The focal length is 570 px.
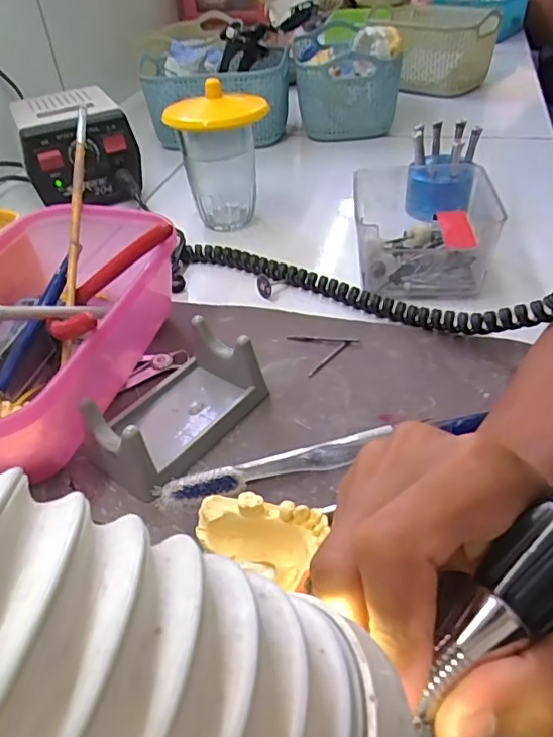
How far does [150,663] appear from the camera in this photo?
0.282 ft

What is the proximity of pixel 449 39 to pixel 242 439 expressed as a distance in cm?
62.5

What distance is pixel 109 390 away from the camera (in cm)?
33.7

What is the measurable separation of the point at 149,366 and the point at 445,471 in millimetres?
239

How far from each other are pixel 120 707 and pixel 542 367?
258 millimetres

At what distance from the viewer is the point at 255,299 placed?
0.424 metres

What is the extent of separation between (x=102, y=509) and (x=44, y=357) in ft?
0.414

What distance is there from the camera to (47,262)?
413 mm

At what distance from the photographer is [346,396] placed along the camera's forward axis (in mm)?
332

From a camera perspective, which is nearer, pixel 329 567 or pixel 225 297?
pixel 329 567

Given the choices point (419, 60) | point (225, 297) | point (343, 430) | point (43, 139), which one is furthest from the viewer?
point (419, 60)

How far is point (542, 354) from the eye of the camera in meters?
0.291

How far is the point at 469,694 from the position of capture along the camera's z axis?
14.1cm

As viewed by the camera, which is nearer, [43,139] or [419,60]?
[43,139]

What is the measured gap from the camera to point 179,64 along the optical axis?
65.1 cm

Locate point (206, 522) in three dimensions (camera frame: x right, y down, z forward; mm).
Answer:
(-29, 65, 239)

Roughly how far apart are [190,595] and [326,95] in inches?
24.26

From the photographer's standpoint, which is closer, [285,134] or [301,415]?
[301,415]

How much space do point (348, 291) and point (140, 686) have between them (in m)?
0.342

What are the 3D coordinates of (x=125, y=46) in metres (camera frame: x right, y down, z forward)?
(-0.222, -0.474, 0.837)

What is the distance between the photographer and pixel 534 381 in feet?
0.905

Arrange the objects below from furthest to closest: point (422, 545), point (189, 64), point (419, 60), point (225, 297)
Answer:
point (419, 60)
point (189, 64)
point (225, 297)
point (422, 545)

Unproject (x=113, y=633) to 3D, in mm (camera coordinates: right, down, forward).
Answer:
(-23, 38, 82)
